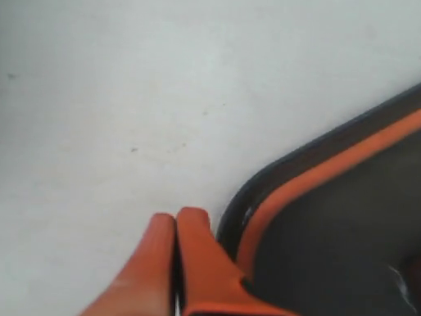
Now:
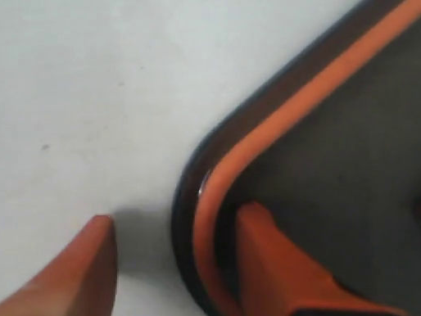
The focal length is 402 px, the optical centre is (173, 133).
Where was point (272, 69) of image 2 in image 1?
[322, 130]
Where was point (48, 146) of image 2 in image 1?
[135, 149]
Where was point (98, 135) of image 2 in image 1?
[176, 150]
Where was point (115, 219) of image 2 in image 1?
[172, 223]
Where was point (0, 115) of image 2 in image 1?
[104, 116]
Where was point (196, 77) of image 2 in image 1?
[263, 122]
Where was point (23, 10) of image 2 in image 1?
[145, 39]
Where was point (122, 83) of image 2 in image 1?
[205, 113]
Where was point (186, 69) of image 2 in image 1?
[257, 114]
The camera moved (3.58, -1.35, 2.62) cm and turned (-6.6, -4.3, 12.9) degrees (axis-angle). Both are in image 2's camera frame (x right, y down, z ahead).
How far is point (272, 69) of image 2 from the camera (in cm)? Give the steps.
In image 1: (322, 130)
Lens distortion: small
Corrected for the turn = (322, 130) rotated by (6.6, 4.3, -12.9) degrees = (349, 45)
Shift in x = 349 - 272 = 77 px
Pixels from centre = 349 - 173 = 176 px
Depth = (focal length * move right - pixels from centre * move ahead) / shift = (402 * 3.58 - 176 * 2.62) / 77 = (1439.16 - 461.12) / 77 = 978.04 / 77 = 12.7 cm
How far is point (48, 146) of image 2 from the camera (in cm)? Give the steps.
In image 1: (135, 149)
Lens distortion: small
Corrected for the turn = (135, 149) rotated by (6.6, 4.3, -12.9) degrees = (164, 108)
Shift in x = 164 - 48 = 116 px
Pixels from centre = 164 - 173 = -9 px
Depth = (focal length * move right - pixels from centre * move ahead) / shift = (402 * 3.58 - (-9) * 2.62) / 116 = (1439.16 - (-23.58)) / 116 = 1462.74 / 116 = 12.6 cm
